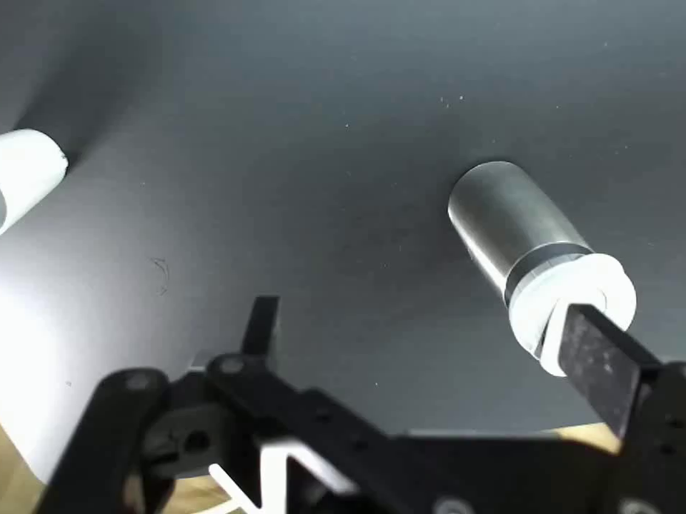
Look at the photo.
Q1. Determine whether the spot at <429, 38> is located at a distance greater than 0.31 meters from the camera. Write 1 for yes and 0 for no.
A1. 1

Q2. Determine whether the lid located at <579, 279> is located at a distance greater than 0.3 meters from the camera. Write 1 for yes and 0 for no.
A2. 1

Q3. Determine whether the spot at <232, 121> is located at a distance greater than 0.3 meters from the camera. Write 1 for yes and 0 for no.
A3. 1

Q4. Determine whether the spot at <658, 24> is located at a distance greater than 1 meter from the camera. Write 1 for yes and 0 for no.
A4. 0

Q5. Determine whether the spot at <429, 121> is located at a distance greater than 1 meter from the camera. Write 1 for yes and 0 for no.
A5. 0

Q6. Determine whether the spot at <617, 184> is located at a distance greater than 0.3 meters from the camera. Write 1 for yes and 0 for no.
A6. 1

